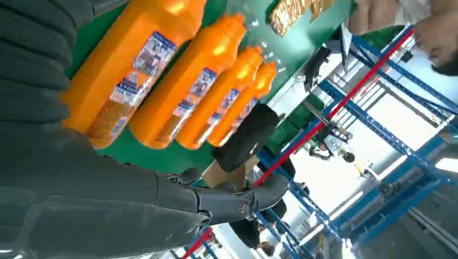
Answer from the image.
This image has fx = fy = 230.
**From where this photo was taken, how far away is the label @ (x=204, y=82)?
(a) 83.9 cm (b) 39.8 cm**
(b) 39.8 cm

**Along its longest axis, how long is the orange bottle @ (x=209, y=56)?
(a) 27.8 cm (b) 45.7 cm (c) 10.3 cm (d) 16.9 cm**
(a) 27.8 cm

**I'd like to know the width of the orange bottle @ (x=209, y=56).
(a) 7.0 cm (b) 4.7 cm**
(a) 7.0 cm

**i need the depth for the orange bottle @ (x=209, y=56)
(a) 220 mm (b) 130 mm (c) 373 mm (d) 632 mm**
(c) 373 mm

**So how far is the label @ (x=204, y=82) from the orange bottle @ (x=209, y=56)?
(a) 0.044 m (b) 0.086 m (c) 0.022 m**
(a) 0.044 m

